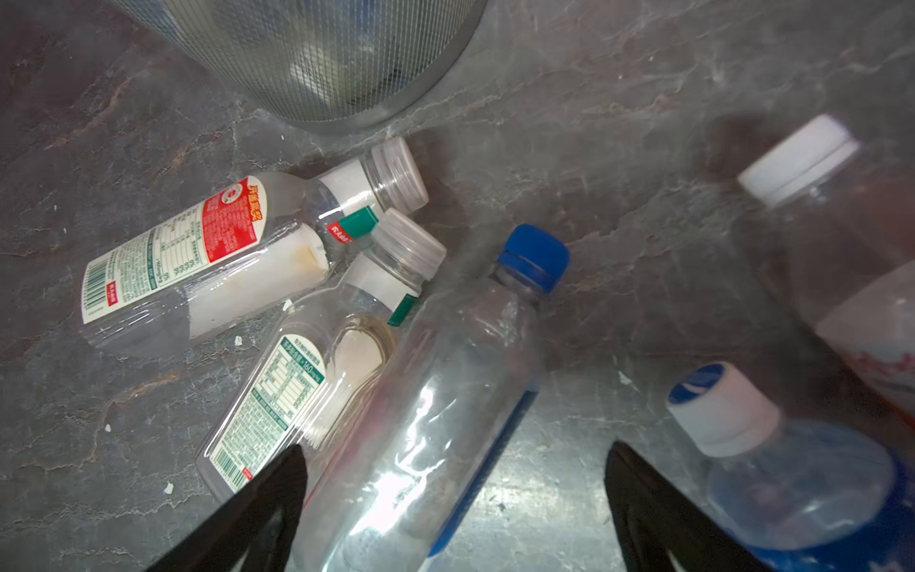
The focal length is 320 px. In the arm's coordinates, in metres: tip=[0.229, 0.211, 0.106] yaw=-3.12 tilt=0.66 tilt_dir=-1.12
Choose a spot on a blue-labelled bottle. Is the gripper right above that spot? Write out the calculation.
Blue-labelled bottle: pixel (808, 491)
Spot straight below the gripper: (476, 423)
Offset right in the image ≈ 0.111 m
Offset up in the image ≈ -0.015 m
Image right, in the arm's axes = (cos(yaw), sin(yaw)) = (cos(-3.12), sin(-3.12)) = (-1.000, -0.022)
Image up, in the arm's axes = (-sin(yaw), cos(yaw)) = (0.022, -1.000)
Move = offset right * image right + offset up * image up = 0.111 * (-1.000, -0.022) + (-0.015) * (0.022, -1.000) = (-0.111, 0.013) m
Target = tip + move = (0.229, 0.211) + (-0.111, 0.013) = (0.118, 0.224) m
Distance to move = sqrt((-0.111)^2 + 0.013^2) = 0.112 m
Lined up (within 0.02 m)? 0.112 >= 0.02, so no
